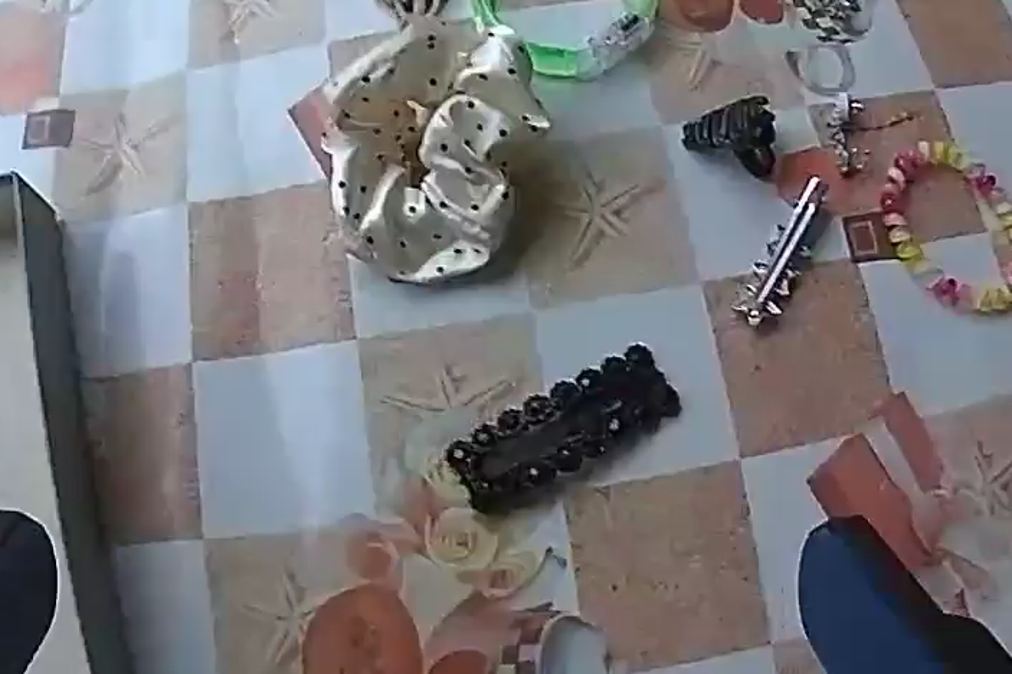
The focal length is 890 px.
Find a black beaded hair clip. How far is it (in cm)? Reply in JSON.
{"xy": [601, 408], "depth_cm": 30.6}
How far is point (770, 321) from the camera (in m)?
0.31
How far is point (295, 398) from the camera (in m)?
0.32
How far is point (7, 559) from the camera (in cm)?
9.4
